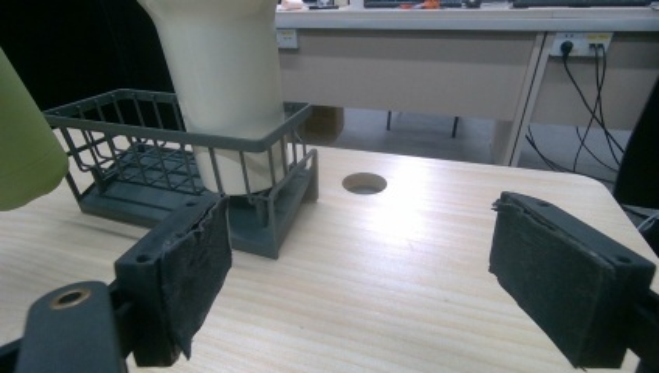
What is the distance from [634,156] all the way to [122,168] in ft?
4.969

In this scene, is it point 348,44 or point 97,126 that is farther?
point 348,44

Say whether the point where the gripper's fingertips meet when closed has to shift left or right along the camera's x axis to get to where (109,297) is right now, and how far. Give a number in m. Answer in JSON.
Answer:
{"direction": "left", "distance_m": 0.047}

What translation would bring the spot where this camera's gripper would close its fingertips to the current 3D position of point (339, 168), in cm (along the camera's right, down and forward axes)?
(0.4, -2.8, 30.5)

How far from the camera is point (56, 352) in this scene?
0.150 ft

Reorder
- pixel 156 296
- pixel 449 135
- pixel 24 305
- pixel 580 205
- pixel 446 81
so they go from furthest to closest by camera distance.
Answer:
pixel 449 135, pixel 446 81, pixel 580 205, pixel 24 305, pixel 156 296

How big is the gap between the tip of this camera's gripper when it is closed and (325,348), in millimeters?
134

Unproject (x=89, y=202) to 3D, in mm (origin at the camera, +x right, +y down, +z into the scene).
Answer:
(-242, 17, 338)

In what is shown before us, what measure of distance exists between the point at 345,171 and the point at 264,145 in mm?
188

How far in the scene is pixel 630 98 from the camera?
4.236 ft

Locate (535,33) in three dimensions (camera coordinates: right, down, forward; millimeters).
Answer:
(780, -578, 1266)

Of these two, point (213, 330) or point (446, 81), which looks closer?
point (213, 330)

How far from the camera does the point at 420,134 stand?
7.202ft

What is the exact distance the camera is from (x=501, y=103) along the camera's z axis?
56.86 inches

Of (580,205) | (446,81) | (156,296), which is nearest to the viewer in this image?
(156,296)

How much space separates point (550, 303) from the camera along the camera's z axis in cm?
7.7

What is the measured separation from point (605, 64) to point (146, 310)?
65.38 inches

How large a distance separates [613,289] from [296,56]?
168.4 cm

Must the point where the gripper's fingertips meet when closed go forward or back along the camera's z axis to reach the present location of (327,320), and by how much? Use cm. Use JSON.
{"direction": "forward", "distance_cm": 11.3}

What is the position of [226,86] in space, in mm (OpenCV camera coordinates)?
(-70, -68, 230)

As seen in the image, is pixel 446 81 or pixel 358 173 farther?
pixel 446 81

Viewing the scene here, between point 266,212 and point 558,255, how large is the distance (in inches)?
9.34

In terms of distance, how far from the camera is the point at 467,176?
1.295 feet

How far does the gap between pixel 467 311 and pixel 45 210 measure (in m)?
0.412

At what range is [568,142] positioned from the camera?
1993mm

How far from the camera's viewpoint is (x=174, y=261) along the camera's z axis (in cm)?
6.7

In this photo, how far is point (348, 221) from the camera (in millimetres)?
323
